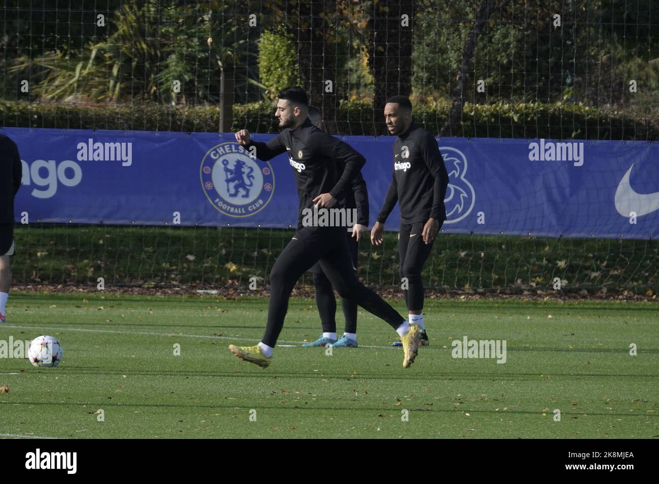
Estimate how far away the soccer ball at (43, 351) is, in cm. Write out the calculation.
Endpoints: (27, 351), (62, 351)
Real span ≈ 26.9 cm
Span in the image = 62 - 27 = 35 px
Focal length ≈ 2180 px
Depth = focal length × real span / span in the image = 2180 × 26.9 / 35 = 1675.5 cm
